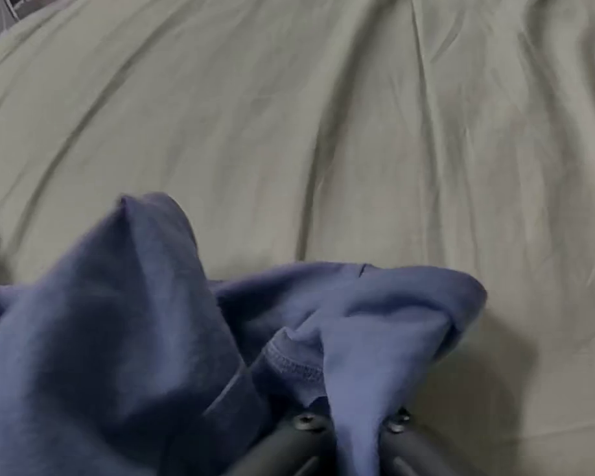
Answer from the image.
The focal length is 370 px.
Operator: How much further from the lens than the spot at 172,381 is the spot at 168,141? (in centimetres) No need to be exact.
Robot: 11 centimetres
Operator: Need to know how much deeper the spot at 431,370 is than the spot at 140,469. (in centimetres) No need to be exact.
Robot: 2 centimetres
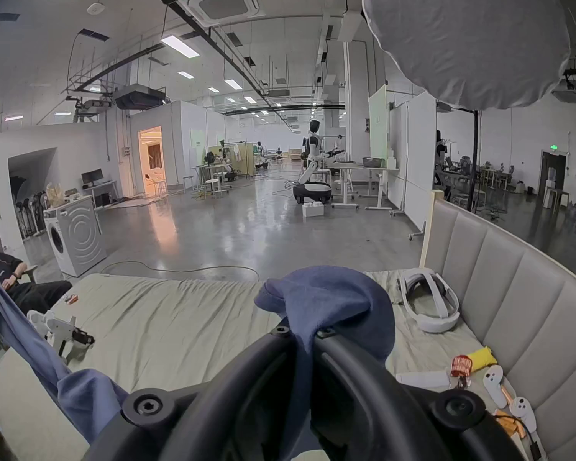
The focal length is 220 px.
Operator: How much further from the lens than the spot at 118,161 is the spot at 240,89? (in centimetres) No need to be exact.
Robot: 84 centimetres
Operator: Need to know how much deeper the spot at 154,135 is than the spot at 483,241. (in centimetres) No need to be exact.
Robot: 551 centimetres
